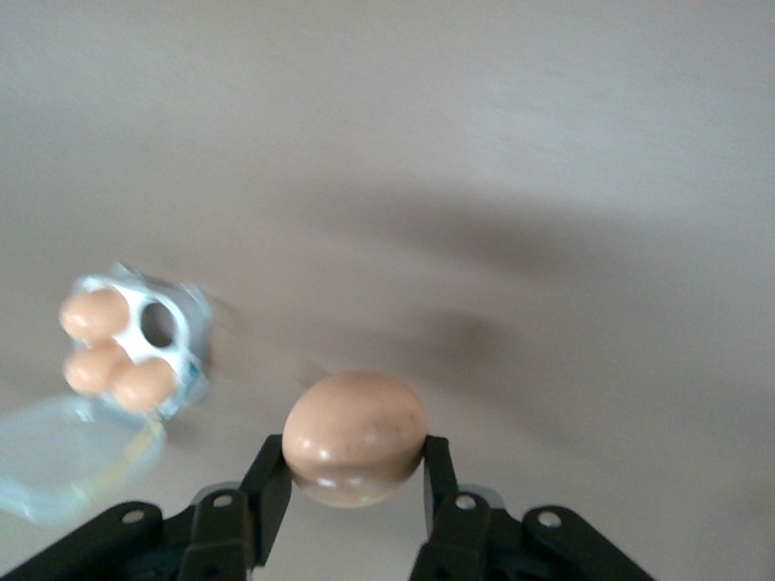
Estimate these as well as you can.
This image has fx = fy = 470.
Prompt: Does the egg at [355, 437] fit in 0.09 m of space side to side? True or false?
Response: true

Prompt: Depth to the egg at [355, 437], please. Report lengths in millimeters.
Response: 133 mm

